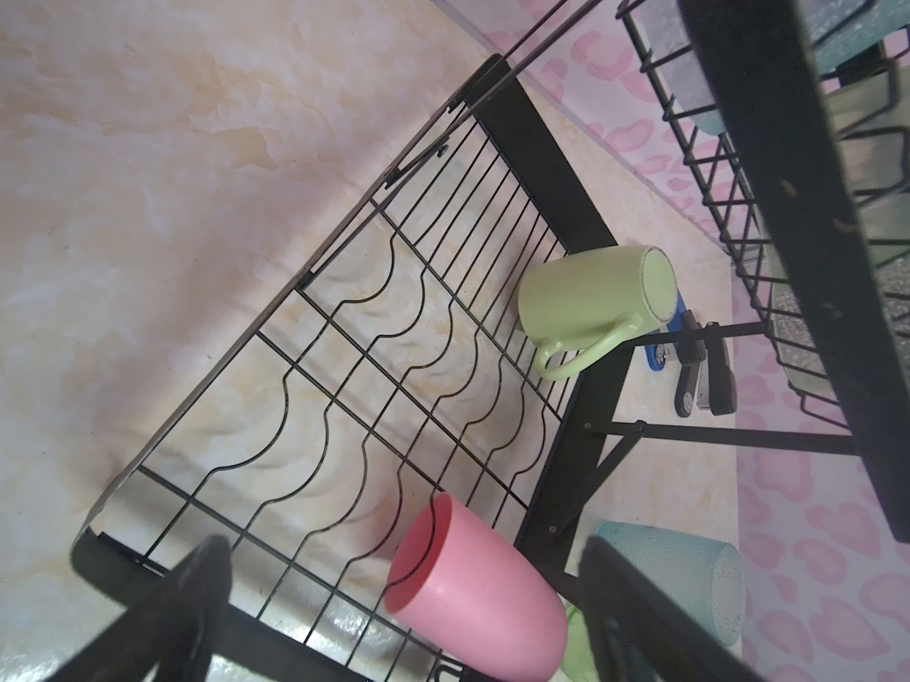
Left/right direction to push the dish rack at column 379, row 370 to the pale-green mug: right.
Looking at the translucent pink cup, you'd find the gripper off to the left in this shot.
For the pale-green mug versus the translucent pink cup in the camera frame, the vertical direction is up.
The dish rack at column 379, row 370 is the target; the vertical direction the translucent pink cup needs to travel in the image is up.
